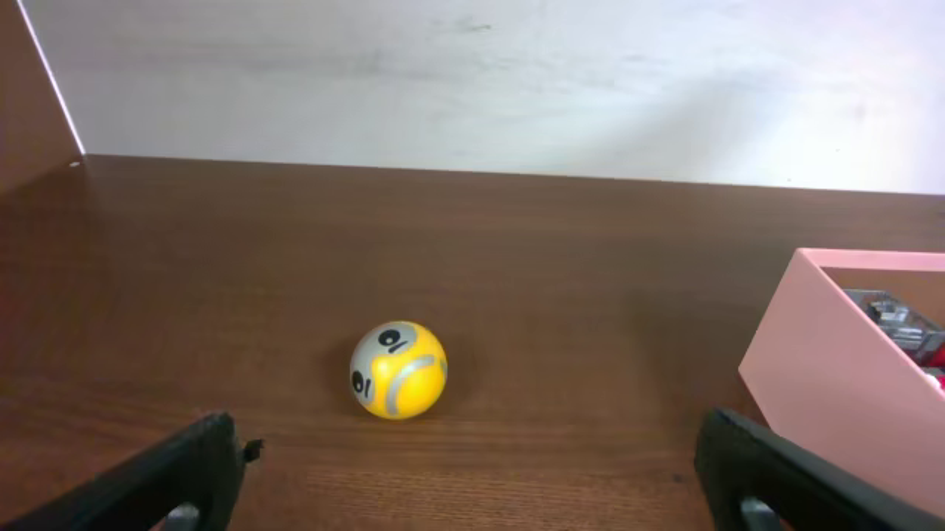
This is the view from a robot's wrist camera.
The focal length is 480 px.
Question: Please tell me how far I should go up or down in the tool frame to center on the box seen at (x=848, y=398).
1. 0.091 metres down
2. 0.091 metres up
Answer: 1

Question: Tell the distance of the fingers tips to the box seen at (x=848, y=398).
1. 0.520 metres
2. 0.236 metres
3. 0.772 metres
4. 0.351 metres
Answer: 2

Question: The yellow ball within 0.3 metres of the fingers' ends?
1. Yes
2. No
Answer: 1

